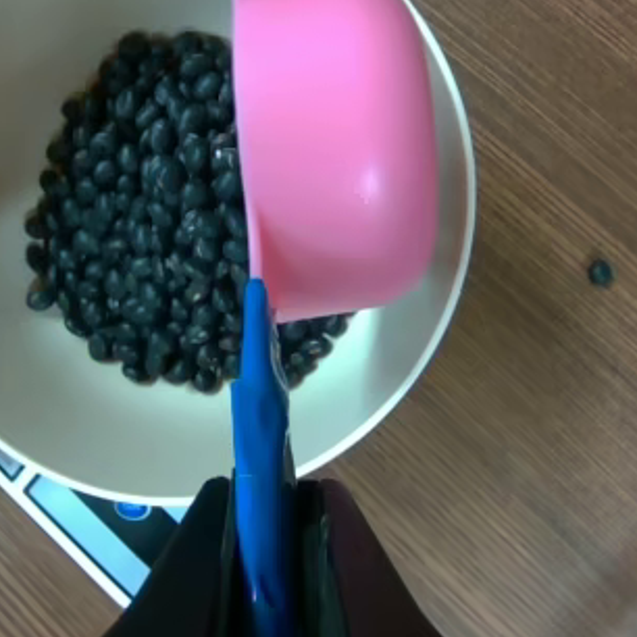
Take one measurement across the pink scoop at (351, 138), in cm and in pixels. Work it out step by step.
Actual span ≈ 3.8 cm
Endpoints: (241, 149), (434, 131)
Apparent span = √((434 - 241)² + (149 - 131)²) = 194 px
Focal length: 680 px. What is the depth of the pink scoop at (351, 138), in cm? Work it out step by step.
Distance = focal length × actual span / apparent span = 680 × 3.8 / 194 = 13.3 cm
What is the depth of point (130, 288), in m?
0.232
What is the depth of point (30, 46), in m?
0.217
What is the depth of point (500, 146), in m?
0.270
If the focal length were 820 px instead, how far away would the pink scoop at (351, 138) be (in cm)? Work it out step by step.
Distance = focal length × actual span / apparent span = 820 × 3.8 / 194 = 16.1 cm
